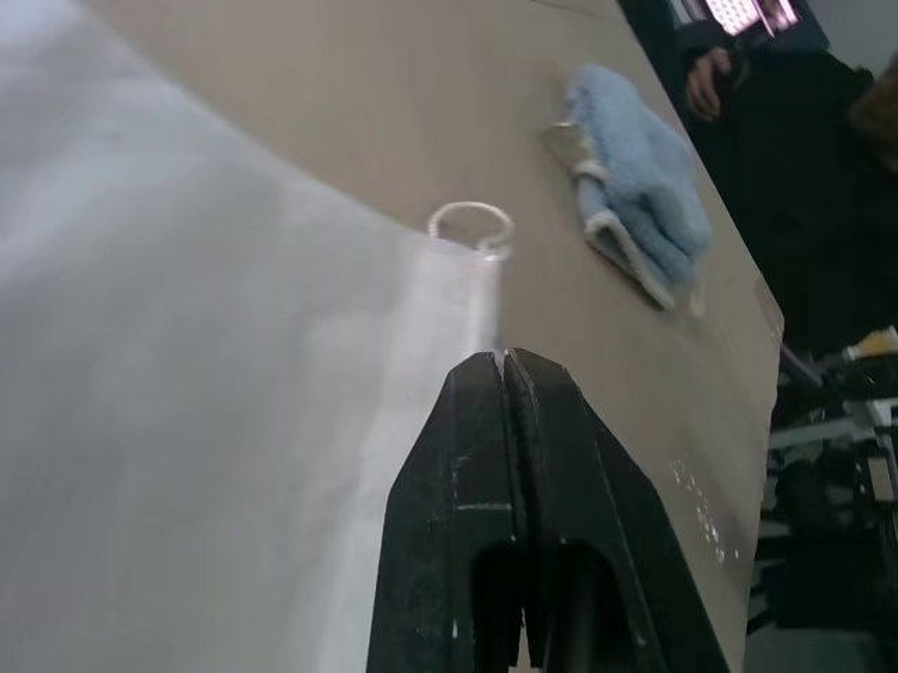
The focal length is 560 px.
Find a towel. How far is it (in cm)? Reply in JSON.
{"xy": [627, 161], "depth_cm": 32.0}
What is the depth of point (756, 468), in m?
0.371
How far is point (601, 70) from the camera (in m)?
0.372
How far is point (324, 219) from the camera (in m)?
0.180
